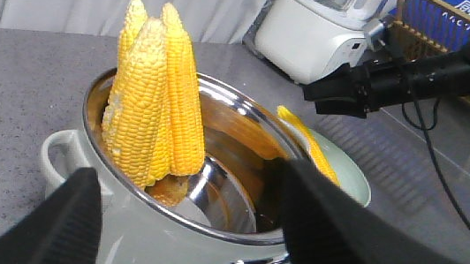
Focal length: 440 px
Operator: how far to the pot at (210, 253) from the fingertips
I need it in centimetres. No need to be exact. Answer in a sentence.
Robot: From the end effector fingertips to the pot at (210, 253) it is 22 cm.
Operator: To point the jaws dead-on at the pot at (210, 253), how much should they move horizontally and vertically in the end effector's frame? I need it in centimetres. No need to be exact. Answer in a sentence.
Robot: To line the gripper up with the pot at (210, 253) in its own frame, it should move 2 cm to the right and 16 cm down.
